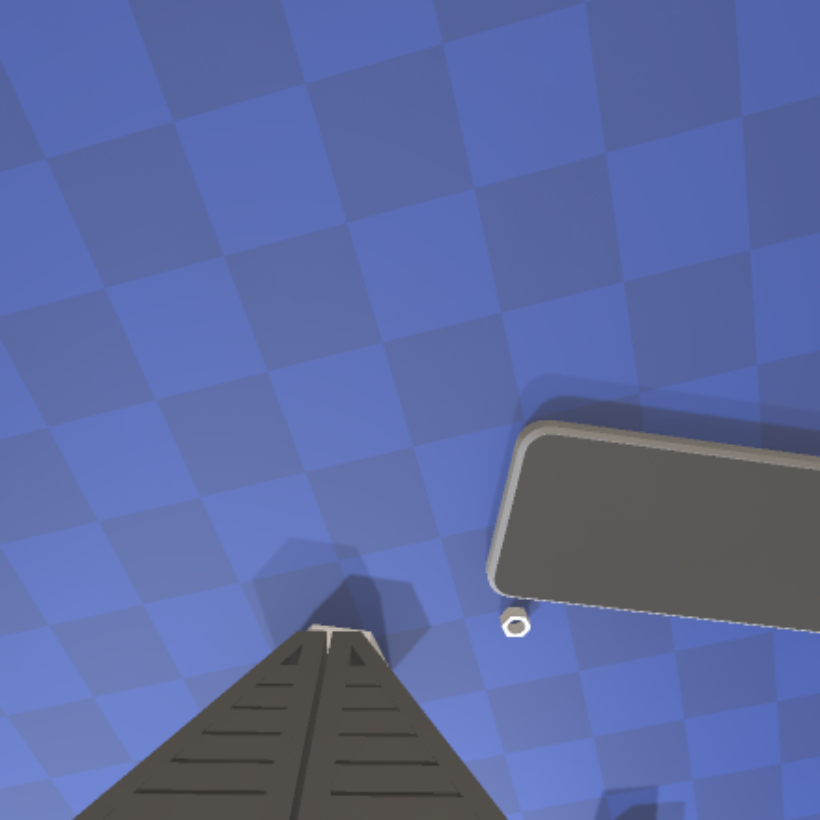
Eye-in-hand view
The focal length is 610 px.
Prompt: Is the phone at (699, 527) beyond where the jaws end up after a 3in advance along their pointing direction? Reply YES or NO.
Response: YES.

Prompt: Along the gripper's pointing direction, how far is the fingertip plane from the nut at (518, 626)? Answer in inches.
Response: I'd say 3.8in.

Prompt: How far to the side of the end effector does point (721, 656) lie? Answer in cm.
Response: 13.5cm to the right, more or less.

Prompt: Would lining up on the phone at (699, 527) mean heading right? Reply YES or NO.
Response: YES.

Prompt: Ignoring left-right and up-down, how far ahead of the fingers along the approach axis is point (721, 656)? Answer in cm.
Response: 10.0cm along the approach axis.

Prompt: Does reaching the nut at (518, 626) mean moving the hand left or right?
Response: My answer: right.

